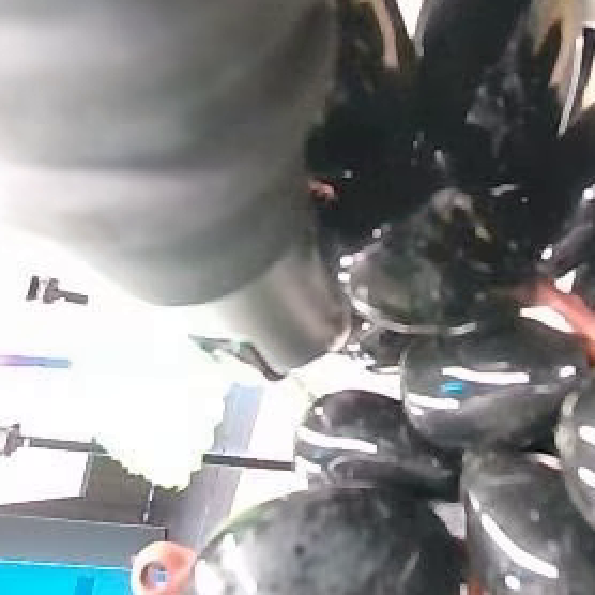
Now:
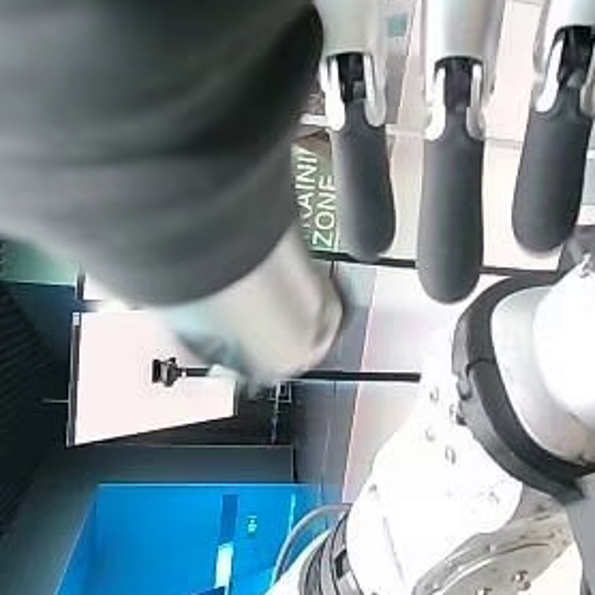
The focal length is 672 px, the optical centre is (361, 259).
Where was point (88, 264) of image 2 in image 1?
on the gripper
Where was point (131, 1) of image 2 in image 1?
on the gripper
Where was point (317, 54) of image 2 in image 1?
on the gripper
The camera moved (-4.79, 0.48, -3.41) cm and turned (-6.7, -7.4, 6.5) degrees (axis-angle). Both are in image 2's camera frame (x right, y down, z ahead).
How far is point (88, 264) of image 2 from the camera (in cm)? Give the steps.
In image 1: it moves with the camera, so can't triangulate
Depth: about 7.7 cm
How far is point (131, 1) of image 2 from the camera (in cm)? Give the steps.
In image 1: it moves with the camera, so can't triangulate
Depth: about 5.3 cm
